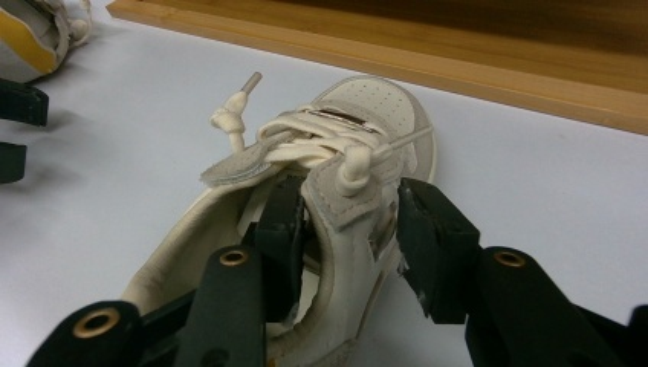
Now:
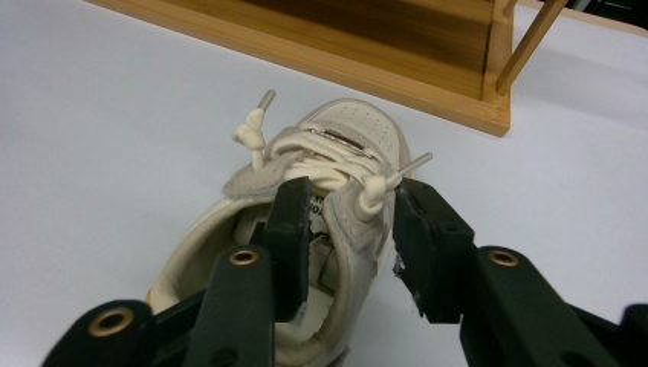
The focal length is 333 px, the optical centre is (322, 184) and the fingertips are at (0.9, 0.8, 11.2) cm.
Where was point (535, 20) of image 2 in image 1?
out of view
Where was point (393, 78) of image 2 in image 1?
[548, 84]
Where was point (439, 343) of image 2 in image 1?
out of view
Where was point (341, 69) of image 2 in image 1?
[475, 79]
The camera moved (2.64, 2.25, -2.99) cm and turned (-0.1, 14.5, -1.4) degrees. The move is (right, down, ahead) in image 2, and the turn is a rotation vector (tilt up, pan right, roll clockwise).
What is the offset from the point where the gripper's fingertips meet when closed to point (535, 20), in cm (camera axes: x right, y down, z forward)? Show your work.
In image 1: out of view, so can't triangulate
Depth ≈ 20.7 cm
Right of the camera ≈ 13.4 cm
Down from the camera ≈ -10.3 cm
From the fingertips = (right, down, depth) - fingertips = (13.4, -10.3, 20.7) - (0.9, 0.8, 11.2) = (12.5, -11.1, 9.5) cm
Between the fingers? no
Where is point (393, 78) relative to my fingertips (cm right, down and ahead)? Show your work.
In image 1: (548, 84)
Lens distortion: small
Corrected for the turn = (548, 84) rotated by (0.1, -14.5, 1.4) degrees = (443, 100)
Shift in x = 443 - 393 = 50 px
Pixels from centre = 443 - 322 = 121 px
Depth = (focal length * move right - pixels from centre * move ahead) / shift = (333 * 2.64 - 121 * (-2.99)) / 50 = (879.12 - (-361.79)) / 50 = 1240.91 / 50 = 24.8 cm
Right of the camera = (x - centre x) * depth / focal length = (393 - 322) * 24.8 / 333 = 5.3 cm
Down from the camera = (y - centre y) * depth / focal length = (78 - 184) * 24.8 / 333 = -7.9 cm
From the fingertips = (right, down, depth) - fingertips = (5.3, -7.9, 24.8) - (0.9, 0.8, 11.2) = (4.4, -8.7, 13.6) cm
Between the fingers? no
